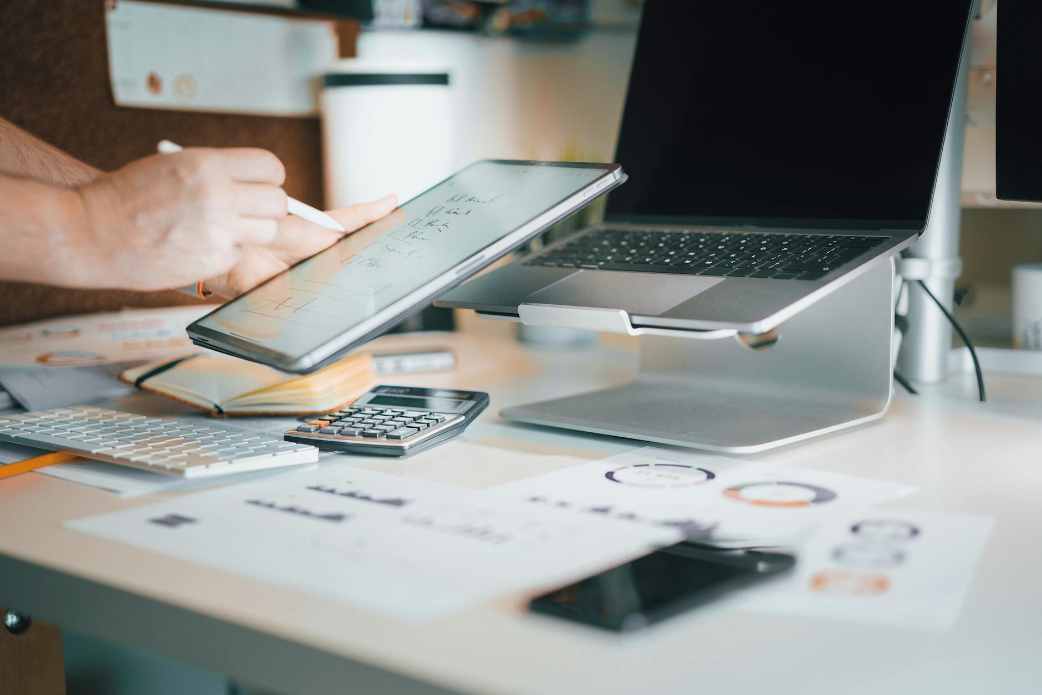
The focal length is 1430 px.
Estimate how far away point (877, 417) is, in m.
0.876
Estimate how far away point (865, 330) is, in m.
0.896
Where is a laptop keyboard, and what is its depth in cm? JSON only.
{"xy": [710, 253], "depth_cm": 90.0}
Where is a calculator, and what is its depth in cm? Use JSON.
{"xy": [393, 420], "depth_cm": 84.4}
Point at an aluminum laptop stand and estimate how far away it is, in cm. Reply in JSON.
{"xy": [737, 377], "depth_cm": 95.6}
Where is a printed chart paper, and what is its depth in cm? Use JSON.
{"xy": [381, 538], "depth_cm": 66.9}
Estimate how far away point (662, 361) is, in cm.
100.0
